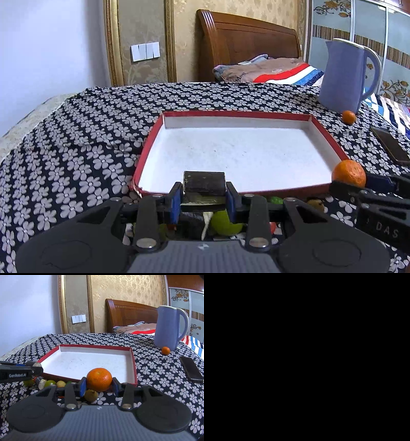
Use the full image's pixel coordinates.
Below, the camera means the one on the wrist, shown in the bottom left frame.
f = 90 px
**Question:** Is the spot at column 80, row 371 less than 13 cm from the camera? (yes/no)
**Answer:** no

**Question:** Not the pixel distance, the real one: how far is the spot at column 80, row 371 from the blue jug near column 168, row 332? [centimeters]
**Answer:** 45.8 cm

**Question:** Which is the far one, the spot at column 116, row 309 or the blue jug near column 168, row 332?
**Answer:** the spot at column 116, row 309

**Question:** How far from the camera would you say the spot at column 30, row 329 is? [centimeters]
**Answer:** 84.8 cm

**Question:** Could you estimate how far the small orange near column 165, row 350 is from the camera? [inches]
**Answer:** 13.9 in

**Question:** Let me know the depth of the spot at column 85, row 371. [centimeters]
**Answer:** 29.6 cm

